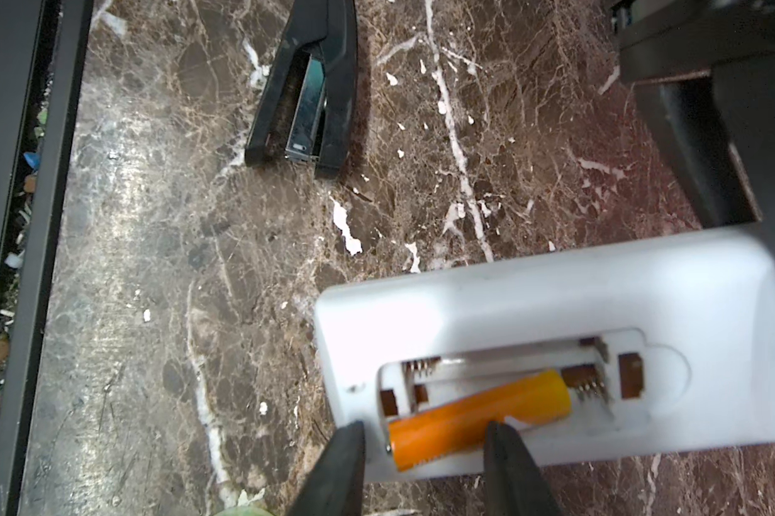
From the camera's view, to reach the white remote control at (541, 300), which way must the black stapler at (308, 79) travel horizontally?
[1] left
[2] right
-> 2
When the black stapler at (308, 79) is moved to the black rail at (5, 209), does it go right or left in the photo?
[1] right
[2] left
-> 2
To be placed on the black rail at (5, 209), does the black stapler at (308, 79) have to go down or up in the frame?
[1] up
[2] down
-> 2
